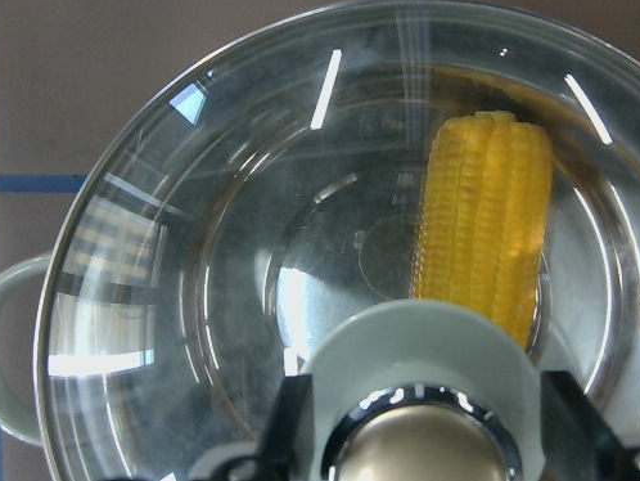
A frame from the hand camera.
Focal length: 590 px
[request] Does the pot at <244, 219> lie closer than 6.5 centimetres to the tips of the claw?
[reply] no
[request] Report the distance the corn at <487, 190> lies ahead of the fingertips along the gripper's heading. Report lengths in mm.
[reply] 67 millimetres
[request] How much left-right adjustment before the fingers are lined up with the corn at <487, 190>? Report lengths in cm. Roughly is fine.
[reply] 3 centimetres right
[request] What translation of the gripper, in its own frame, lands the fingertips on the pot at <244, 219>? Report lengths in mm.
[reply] 73 millimetres left; 32 millimetres up; 107 millimetres forward
